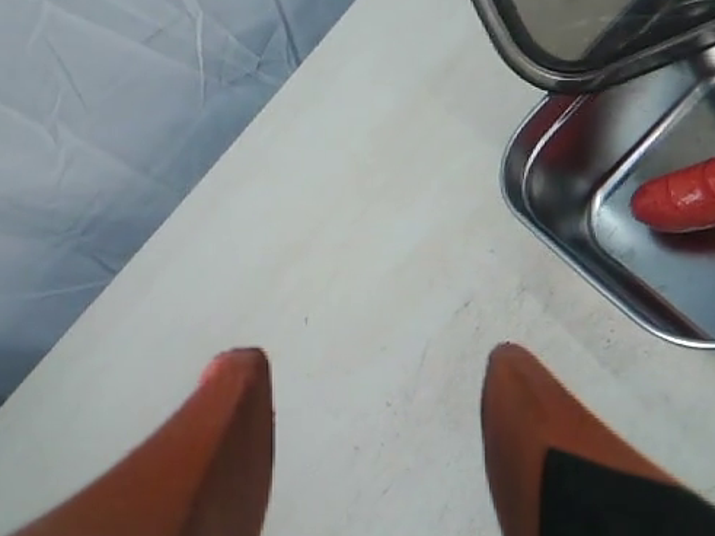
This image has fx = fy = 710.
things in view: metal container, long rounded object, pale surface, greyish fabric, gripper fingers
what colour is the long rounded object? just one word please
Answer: red
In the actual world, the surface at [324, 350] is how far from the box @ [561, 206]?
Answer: ~16.9 centimeters.
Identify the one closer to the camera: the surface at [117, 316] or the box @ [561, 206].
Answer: The box @ [561, 206].
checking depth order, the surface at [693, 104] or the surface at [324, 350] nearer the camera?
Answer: The surface at [693, 104].
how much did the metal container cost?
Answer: can't tell from the photo
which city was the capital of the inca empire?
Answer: cusco
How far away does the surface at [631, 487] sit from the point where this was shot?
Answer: ~7.8 centimeters.
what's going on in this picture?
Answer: two orange-brown gripper fingers are over a pale surface, with a shiny metal container holding a red rounded object on the right and grey-blue fabric at the top left.
